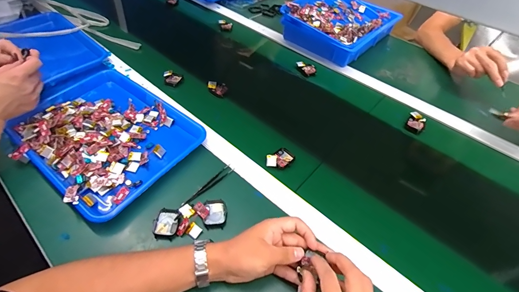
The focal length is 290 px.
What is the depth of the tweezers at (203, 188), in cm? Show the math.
Edge pixels: (182, 205), (230, 167)
Physical span across the view ≈ 11.0 cm
Apparent span = √((230 - 182)² + (205 - 167)²) = 61 px
Depth = focal length × physical span / apparent span = 290 × 11.0 / 61 = 52.3 cm
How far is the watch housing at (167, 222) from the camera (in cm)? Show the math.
Edge pixels: (172, 209), (161, 238)
Physical span across the view ≈ 5.0 cm
Apparent span = √((172 - 161)² + (238 - 209)²) = 31 px
Depth = focal length × physical span / apparent span = 290 × 5.0 / 31 = 46.8 cm
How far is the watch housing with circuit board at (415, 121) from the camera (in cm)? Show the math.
Edge pixels: (419, 113), (411, 132)
Physical span across the view ≈ 4.8 cm
Apparent span = √((419 - 411)² + (132 - 113)²) = 21 px
Depth = focal length × physical span / apparent span = 290 × 4.8 / 21 = 66.3 cm
